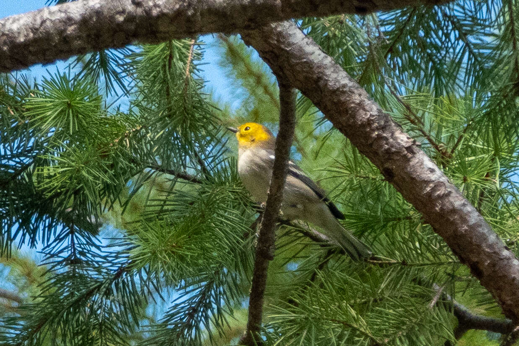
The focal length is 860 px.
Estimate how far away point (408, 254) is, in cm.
40.2
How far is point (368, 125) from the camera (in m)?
0.371
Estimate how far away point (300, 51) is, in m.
0.368
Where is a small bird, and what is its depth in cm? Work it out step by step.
Location: (294, 187)
Edges: (227, 127), (368, 257)
Apparent span = sqrt((368 - 227)^2 + (257 - 127)^2) = 192 px
Actual span ≈ 12.0 cm
Depth = focal length * actual span / apparent span = 860 * 12.0 / 192 = 53.8 cm
